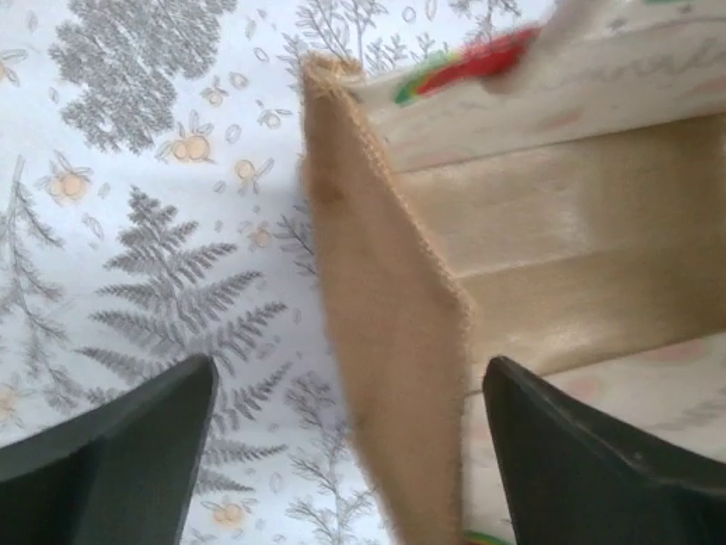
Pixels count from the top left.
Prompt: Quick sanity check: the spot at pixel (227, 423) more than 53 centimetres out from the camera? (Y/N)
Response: N

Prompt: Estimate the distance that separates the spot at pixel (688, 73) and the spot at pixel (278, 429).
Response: 23.2 centimetres

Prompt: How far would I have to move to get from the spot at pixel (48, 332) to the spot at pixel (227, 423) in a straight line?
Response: 9.6 centimetres

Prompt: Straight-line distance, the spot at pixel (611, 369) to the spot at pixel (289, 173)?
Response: 18.6 centimetres

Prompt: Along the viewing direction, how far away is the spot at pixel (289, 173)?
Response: 26.3 centimetres

